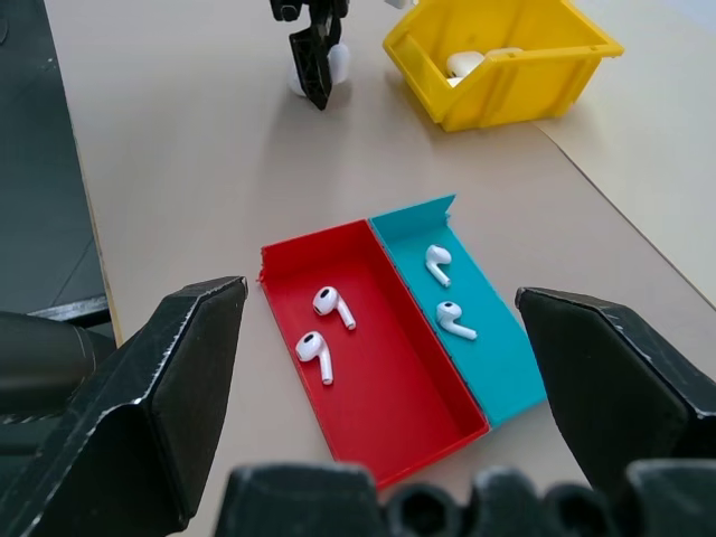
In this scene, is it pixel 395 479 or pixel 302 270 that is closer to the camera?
pixel 395 479

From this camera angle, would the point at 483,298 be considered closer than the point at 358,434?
No

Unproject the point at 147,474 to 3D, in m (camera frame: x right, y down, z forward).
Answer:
(-0.029, 0.029, 0.061)

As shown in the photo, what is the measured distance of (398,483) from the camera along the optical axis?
0.224 meters

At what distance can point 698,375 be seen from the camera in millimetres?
63

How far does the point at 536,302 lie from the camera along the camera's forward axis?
0.311ft

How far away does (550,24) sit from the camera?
43.5cm

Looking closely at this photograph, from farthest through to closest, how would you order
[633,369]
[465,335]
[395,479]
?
[465,335]
[395,479]
[633,369]

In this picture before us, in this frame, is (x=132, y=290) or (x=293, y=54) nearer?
(x=132, y=290)

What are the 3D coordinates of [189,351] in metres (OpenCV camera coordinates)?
(-0.025, 0.013, 0.067)

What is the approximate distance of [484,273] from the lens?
1.038ft

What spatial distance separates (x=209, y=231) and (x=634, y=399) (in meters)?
0.283

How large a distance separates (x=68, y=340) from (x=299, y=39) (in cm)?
36.5

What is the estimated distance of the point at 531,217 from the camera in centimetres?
35.4

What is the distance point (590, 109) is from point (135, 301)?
45.6 centimetres

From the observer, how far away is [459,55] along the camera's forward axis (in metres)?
0.438

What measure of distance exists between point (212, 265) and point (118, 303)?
60mm

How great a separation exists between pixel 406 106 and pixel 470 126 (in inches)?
2.45

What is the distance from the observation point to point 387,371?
0.262m

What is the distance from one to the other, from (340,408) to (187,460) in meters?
0.188

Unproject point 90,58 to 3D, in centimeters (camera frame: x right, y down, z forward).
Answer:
(-24.0, -18.9, 39.9)

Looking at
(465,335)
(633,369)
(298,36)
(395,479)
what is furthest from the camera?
(298,36)

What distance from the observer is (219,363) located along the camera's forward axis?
3.26 inches
